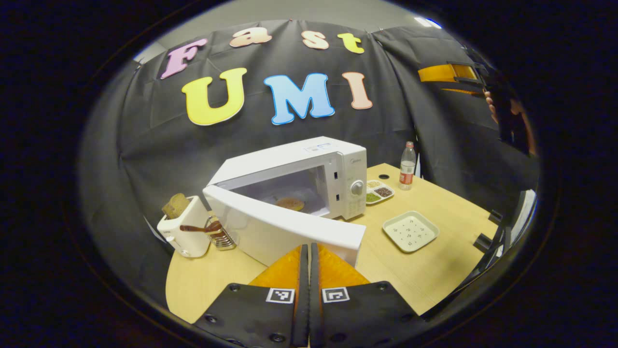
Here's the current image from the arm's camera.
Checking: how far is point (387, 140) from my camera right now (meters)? ~0.949 meters
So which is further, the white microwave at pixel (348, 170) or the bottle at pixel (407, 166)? the bottle
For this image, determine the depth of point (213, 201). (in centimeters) ~27.3 centimeters
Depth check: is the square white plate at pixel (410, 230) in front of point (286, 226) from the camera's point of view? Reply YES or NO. NO
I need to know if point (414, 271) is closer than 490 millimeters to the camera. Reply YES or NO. YES
